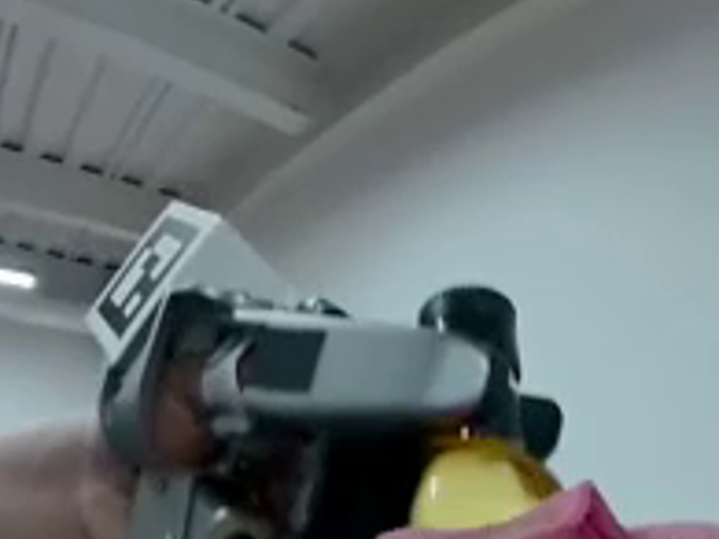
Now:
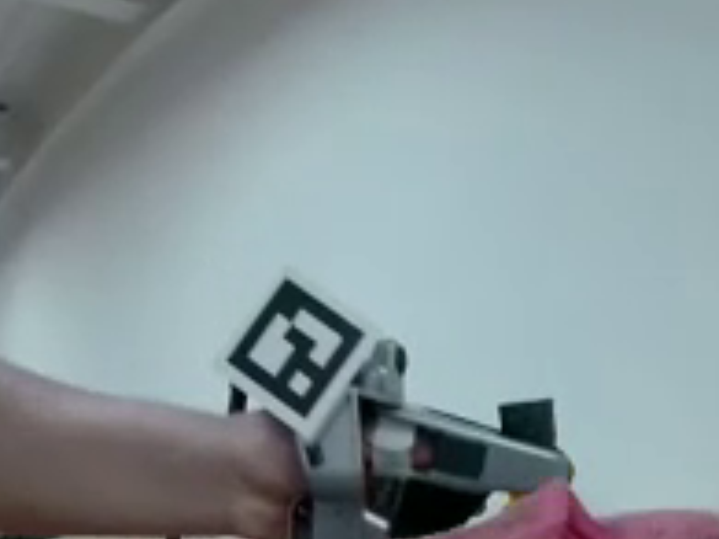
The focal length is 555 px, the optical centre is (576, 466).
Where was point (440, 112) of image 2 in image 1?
[586, 253]
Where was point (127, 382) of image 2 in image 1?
hidden
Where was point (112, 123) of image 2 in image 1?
[269, 227]
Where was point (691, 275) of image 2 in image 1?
out of view
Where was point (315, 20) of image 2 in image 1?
[468, 150]
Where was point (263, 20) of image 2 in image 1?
[419, 146]
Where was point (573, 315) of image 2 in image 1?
[713, 489]
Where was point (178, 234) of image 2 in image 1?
hidden
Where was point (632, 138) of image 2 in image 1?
out of view
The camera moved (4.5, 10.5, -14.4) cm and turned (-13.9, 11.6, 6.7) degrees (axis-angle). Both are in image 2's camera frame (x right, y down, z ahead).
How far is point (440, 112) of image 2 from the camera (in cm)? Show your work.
Match in image 1: (586, 253)
Lens distortion: too large to triangulate
Depth ≈ 125.7 cm
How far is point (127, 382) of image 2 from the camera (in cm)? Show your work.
Match in image 1: hidden, so can't triangulate
Depth ≈ 205.8 cm
